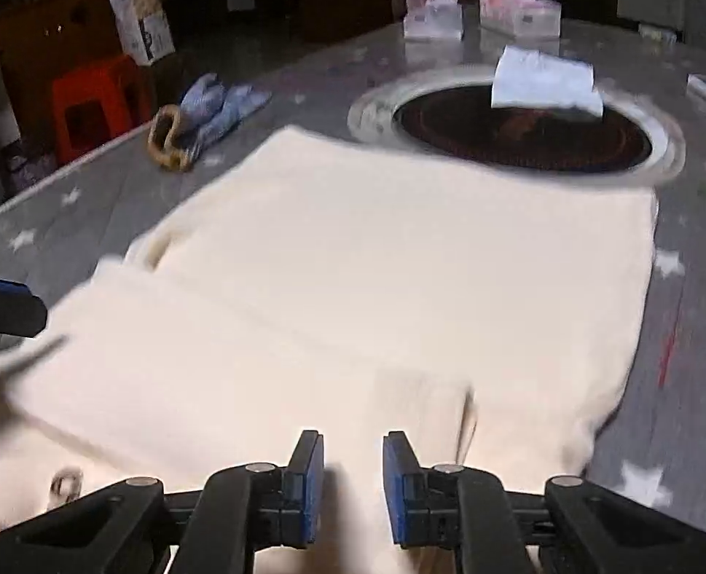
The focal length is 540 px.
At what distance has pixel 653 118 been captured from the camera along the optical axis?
46.9 cm

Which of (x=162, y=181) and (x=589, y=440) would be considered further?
(x=162, y=181)

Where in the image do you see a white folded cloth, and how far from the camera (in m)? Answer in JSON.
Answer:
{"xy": [543, 81], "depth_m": 0.540}

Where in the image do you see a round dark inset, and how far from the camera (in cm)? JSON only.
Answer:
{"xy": [522, 132], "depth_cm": 44.5}

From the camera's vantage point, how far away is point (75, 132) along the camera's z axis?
183.4 cm

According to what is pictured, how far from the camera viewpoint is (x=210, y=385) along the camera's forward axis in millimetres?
207

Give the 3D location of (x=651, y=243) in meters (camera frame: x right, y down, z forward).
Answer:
(0.167, -0.026, 0.271)

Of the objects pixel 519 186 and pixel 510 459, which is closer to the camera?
pixel 510 459

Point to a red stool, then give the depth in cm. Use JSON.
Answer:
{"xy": [95, 99], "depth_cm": 176.4}

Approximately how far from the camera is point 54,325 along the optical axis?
241 mm

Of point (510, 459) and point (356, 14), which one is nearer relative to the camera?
point (510, 459)

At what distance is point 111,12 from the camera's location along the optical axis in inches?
77.86

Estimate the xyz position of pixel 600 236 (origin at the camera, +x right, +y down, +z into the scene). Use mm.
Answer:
(139, -30, 282)

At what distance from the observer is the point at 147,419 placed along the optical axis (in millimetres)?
195

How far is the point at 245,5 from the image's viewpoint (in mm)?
4533

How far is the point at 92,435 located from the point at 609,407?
7.98 inches

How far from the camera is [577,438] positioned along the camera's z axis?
17.2 centimetres

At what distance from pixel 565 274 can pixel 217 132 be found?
13.01 inches

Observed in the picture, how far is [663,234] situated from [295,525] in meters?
0.31

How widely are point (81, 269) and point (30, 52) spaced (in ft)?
6.57
